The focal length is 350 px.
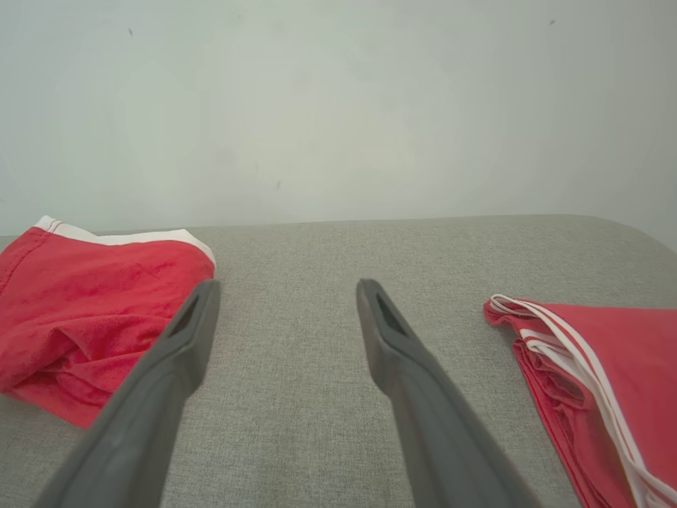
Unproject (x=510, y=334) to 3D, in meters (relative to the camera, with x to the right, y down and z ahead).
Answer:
(0.117, 0.055, 0.250)

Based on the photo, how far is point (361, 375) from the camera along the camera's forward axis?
0.221 m

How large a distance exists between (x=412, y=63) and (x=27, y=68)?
569 mm

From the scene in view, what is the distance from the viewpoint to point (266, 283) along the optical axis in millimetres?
302

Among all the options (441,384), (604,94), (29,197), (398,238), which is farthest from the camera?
(29,197)

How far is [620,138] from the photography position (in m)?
0.494

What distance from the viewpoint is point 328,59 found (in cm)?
45.4

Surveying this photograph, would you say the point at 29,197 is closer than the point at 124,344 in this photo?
No

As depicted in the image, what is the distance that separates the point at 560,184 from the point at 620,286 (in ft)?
0.904

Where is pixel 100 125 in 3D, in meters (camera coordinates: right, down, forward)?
(-0.375, -0.203, 0.502)

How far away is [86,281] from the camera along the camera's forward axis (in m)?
0.224

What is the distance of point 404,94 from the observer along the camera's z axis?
475 millimetres

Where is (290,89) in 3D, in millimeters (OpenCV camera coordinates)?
(-67, -227, 473)

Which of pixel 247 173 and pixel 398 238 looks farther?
pixel 247 173

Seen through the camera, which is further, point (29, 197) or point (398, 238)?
point (29, 197)

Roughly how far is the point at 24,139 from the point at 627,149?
3.023ft

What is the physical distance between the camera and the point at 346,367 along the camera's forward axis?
22.6cm

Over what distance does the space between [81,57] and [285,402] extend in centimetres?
56.4

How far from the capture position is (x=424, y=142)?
506 millimetres

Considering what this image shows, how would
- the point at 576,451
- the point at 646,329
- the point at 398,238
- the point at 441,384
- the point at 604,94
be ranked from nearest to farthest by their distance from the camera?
the point at 441,384 → the point at 576,451 → the point at 646,329 → the point at 398,238 → the point at 604,94

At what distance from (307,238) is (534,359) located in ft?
0.765

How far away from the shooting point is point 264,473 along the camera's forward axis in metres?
0.175

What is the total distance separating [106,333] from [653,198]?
2.272 ft
